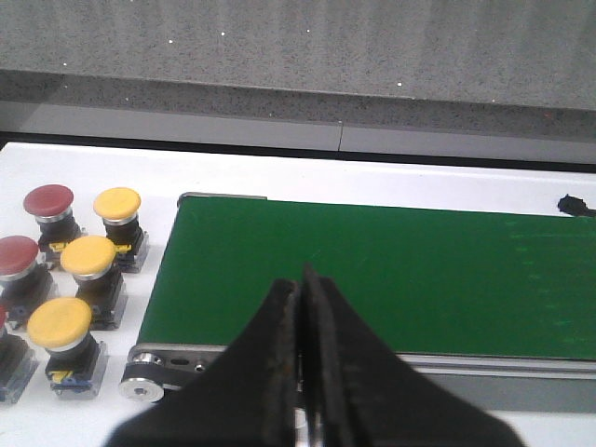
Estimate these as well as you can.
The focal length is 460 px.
Lateral offset, tool tip to the yellow button at x=60, y=320?
15.4 centimeters to the left
Checking: how far is the yellow button at x=60, y=320 from my camera right now?
30.5 centimeters
How far from the tips of my gripper is the red button at x=48, y=200?
35.1 centimeters
How far do the arm's fingertips sit from the green conveyor belt at x=443, y=281?
27.0 centimeters
